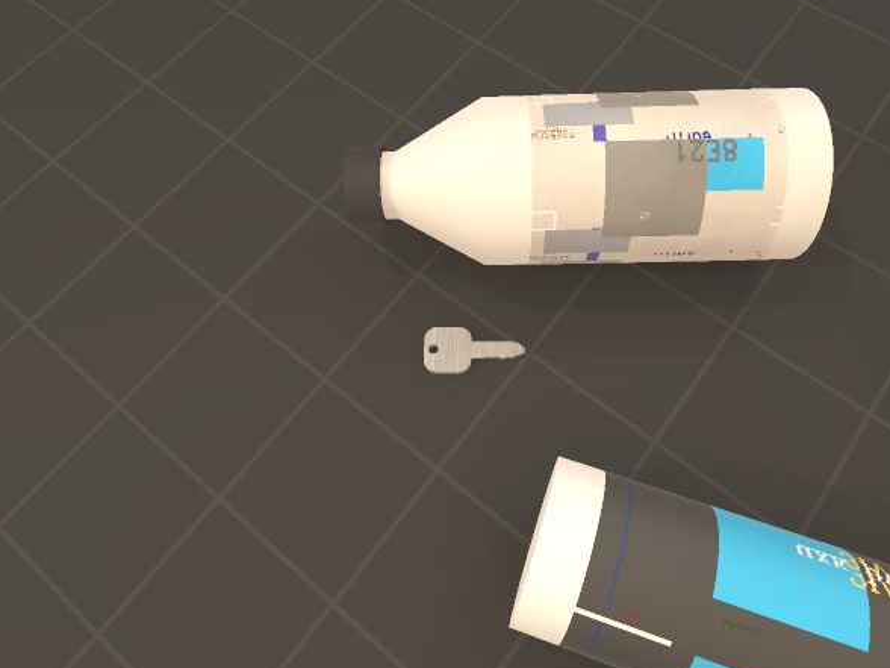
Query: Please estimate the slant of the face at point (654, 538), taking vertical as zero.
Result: 71 deg
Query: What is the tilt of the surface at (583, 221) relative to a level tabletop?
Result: 60 deg
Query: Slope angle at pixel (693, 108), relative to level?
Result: 15 deg
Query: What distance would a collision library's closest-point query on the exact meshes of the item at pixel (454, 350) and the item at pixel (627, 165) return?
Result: 0.027 metres
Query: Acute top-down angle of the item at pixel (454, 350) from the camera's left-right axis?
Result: 2 deg
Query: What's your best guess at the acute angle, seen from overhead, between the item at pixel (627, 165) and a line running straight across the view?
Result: 1 deg
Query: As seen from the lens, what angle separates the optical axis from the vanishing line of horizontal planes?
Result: 69 deg
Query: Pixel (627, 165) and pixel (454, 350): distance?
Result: 0.096 metres
